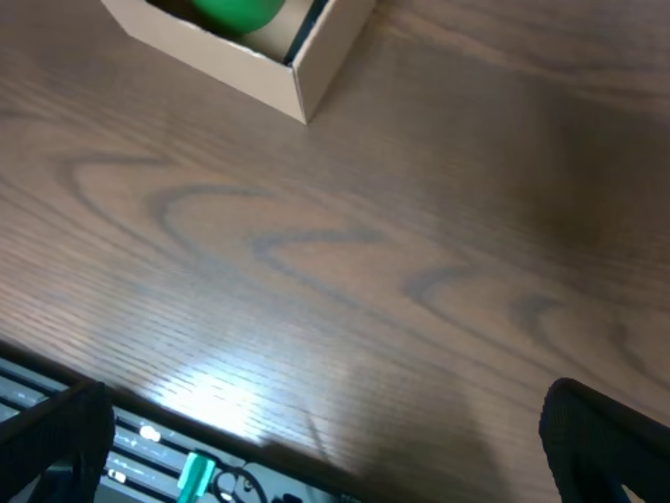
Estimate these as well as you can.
Q1. Let me know the depth of the spot at [612, 140].
A) 26.7 centimetres B) 12.1 centimetres C) 18.0 centimetres D) 39.6 centimetres
A1. D) 39.6 centimetres

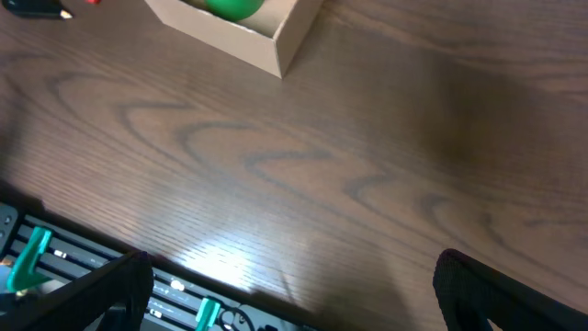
Q2. Let me know the depth of the spot at [529, 74].
A) 65.9 centimetres B) 39.0 centimetres
A2. B) 39.0 centimetres

